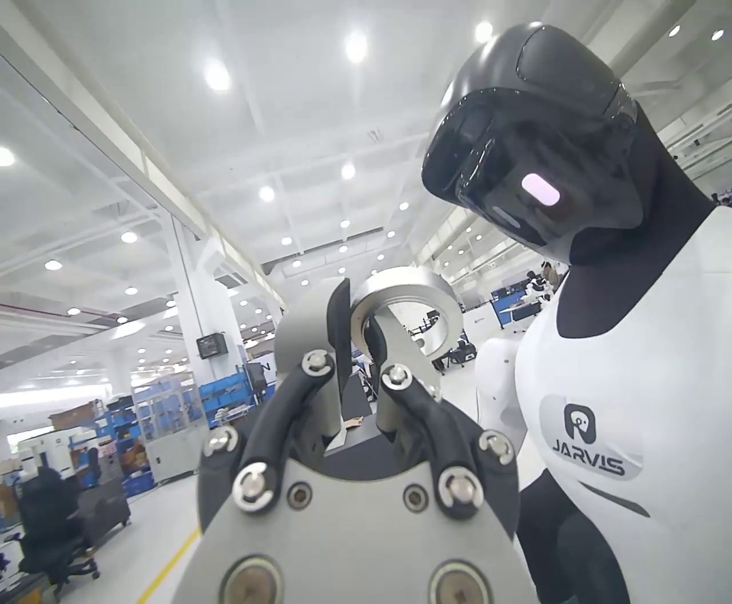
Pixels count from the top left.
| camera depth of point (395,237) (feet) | 27.6 |
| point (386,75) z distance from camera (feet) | 13.7 |
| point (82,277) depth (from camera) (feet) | 17.6 |
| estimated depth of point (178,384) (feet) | 19.1 |
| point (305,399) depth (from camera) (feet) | 0.3 |
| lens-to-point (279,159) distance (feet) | 16.0 |
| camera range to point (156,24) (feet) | 9.0 |
